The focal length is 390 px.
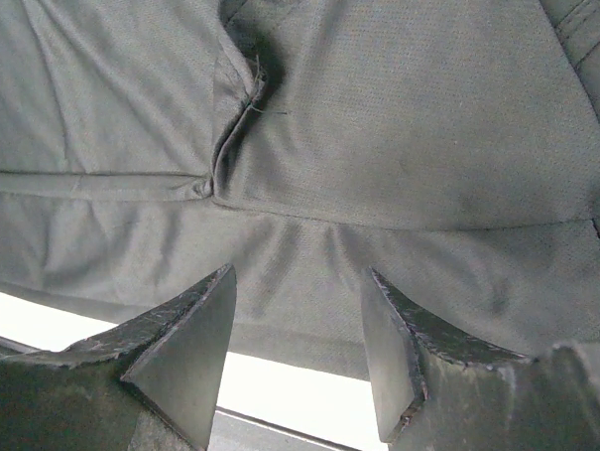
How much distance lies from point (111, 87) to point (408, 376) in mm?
233

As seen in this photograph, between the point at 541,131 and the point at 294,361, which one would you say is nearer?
the point at 541,131

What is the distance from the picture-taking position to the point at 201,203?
23.6cm

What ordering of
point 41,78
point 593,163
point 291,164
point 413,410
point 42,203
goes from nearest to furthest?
point 413,410, point 593,163, point 291,164, point 41,78, point 42,203

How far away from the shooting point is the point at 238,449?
1.053 feet

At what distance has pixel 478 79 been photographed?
149mm

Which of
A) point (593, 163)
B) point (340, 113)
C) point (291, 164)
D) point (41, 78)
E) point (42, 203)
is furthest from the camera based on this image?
point (42, 203)

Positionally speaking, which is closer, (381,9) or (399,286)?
(381,9)

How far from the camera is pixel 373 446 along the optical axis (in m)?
0.256

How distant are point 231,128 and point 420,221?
107 mm

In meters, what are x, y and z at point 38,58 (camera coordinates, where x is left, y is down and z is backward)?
(0.165, -0.105, -0.248)

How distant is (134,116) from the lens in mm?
232

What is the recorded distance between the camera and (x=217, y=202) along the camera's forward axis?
0.230 metres

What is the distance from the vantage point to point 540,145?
0.486 ft

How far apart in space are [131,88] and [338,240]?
0.481 ft

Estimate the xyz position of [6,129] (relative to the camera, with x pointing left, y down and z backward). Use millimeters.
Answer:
(217, -71, -291)

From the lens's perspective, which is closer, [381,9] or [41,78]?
[381,9]

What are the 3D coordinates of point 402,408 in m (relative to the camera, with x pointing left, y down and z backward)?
(-0.021, 0.037, -0.078)

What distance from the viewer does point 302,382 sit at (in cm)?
26.1

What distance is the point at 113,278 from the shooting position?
0.306m

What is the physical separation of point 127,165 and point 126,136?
0.062 ft

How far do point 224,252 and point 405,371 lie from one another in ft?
0.597

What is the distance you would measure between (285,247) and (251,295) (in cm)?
4.7
